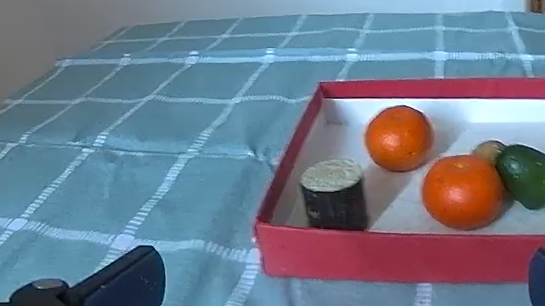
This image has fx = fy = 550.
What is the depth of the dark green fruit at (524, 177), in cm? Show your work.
Physical size ≈ 3.0 cm
Edge pixels: (512, 196), (541, 152)
Size in the image = √((541 − 512)² + (196 − 152)²) = 53 px
Depth = focal length × physical size ÷ size in the image = 550 × 3.0 ÷ 53 = 31.1 cm
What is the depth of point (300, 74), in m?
0.539
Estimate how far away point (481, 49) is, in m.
0.579
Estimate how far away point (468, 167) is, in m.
0.294
